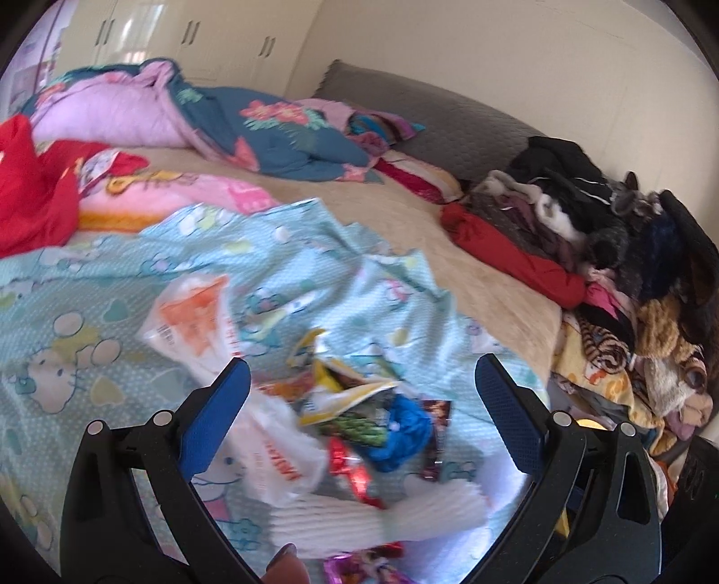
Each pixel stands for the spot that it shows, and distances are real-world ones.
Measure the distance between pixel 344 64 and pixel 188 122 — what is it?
1683 millimetres

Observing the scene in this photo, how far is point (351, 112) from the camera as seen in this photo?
4.075ft

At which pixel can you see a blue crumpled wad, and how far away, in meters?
(402, 431), 0.212 meters

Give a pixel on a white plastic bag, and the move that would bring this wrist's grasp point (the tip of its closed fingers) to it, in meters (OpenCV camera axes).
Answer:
(193, 324), offset (-0.108, -0.010, 0.026)

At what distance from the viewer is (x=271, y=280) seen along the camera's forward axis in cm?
30.6

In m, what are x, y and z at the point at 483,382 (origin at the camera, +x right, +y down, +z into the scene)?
(0.051, 0.039, 0.101)

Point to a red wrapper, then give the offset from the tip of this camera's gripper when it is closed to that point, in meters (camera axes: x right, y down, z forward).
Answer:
(346,467), offset (-0.008, 0.079, 0.016)

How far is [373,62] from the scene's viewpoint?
5.442 ft

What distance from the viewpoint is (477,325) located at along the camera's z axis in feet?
1.273

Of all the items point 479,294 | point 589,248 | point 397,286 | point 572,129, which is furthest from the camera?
point 572,129

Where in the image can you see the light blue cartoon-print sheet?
(90, 288)

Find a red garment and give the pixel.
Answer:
(32, 198)

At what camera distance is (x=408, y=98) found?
1427 mm

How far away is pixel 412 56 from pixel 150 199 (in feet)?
6.768

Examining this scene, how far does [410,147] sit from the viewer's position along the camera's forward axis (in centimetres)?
145.3

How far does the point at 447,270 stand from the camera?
0.589 metres

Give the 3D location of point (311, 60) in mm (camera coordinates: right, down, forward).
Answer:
(-468, -2199, 2000)

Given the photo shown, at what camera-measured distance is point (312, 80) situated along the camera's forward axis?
2.063 meters

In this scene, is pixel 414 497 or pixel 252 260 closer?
pixel 414 497

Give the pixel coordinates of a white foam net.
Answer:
(378, 517)

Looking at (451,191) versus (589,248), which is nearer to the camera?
(589,248)

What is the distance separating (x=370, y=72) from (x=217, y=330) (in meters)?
2.120

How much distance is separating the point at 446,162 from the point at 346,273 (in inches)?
50.82
